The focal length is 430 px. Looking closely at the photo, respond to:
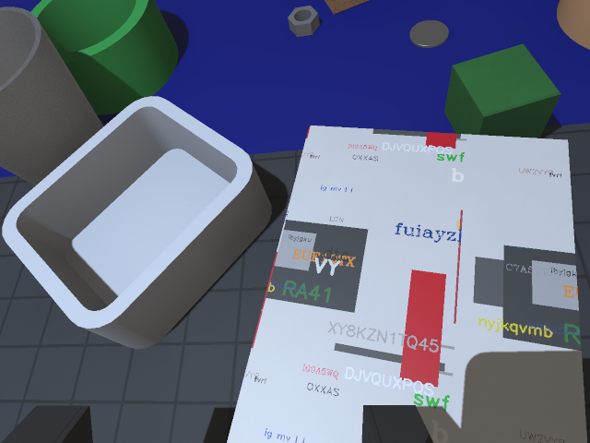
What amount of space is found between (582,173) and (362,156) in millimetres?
118

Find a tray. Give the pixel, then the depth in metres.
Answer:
(135, 219), 0.261 metres

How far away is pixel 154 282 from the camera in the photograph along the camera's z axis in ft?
0.640

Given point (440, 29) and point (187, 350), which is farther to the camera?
point (440, 29)

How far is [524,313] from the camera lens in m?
0.166

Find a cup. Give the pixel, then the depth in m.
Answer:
(38, 101), 0.220 m

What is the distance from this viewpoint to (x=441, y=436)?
0.152 metres

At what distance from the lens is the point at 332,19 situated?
1.044 feet

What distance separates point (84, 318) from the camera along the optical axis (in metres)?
0.191

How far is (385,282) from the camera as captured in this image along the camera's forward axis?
0.181 m

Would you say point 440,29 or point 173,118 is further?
point 440,29

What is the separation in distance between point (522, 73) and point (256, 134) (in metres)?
0.153

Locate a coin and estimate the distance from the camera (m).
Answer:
(429, 33), 0.291 m

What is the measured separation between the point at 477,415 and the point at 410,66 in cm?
21.4

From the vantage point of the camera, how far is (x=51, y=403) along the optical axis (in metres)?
0.220

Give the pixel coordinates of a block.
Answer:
[501,95]

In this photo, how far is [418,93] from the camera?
27.1 cm

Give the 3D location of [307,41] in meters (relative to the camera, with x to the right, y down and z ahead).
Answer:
(0.009, -0.130, 0.312)

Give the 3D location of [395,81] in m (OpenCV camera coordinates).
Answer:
(0.065, -0.090, 0.279)

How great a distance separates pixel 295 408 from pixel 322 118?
177mm

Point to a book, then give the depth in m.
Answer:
[420,293], 0.177 m

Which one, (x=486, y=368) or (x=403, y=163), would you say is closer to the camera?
(x=486, y=368)

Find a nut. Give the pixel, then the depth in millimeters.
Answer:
(302, 17), 319 millimeters
